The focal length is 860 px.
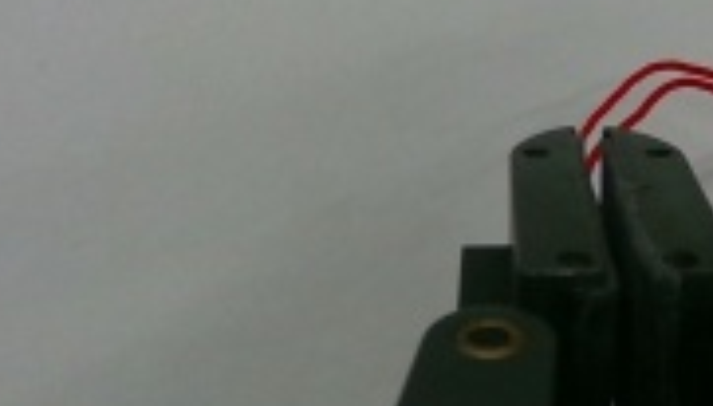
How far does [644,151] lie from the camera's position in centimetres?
9.6

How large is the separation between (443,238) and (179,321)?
0.146ft

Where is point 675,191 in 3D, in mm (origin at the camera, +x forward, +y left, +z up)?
(86, -34, 1)

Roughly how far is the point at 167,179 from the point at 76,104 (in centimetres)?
2.5

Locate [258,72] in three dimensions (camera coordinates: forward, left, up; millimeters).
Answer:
(169, 18, 25)

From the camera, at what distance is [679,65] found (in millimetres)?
157

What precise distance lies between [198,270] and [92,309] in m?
0.02

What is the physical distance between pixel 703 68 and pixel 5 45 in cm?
13.6

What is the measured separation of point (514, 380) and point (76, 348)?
99 mm

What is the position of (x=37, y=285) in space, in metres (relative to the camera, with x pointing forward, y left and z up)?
(0.154, 0.051, -0.013)

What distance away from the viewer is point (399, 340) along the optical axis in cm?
14.0

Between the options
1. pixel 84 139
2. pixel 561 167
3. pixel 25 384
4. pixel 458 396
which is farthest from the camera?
pixel 84 139

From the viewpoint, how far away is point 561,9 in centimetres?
16.7

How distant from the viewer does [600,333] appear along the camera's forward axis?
0.252 ft

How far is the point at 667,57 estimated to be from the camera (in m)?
0.16

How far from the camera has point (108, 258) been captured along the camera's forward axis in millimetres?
155

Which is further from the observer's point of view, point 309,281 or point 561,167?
point 309,281

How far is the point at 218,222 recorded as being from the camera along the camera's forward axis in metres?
0.15

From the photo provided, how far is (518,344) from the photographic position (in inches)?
2.77

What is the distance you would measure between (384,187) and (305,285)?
0.02 metres

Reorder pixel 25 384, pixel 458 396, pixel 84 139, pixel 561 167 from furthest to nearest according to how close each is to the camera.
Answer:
pixel 84 139, pixel 25 384, pixel 561 167, pixel 458 396

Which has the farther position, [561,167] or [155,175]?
[155,175]
